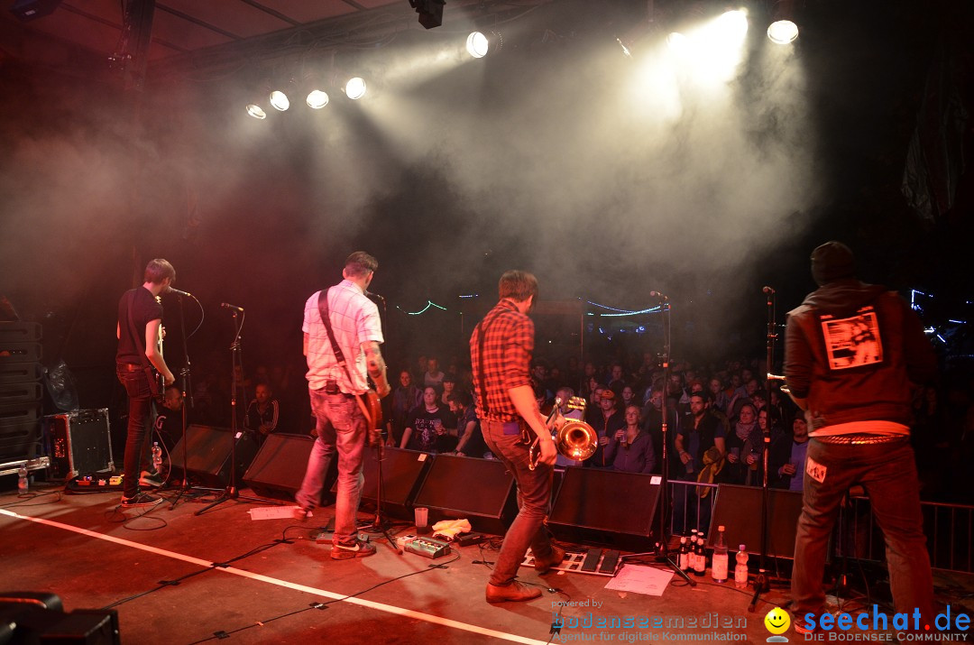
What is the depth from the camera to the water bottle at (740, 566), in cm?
394.9
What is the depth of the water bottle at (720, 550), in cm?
405.1
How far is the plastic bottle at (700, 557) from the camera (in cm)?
412.5
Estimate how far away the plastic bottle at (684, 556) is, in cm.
418.0
